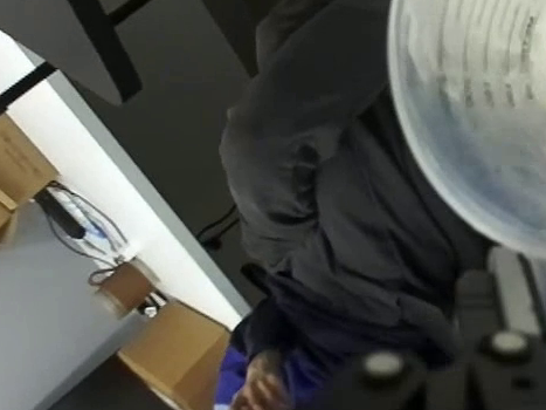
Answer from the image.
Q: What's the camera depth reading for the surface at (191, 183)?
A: 2.58 meters
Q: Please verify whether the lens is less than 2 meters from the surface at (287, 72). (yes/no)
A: yes
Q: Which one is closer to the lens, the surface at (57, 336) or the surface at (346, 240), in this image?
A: the surface at (346, 240)
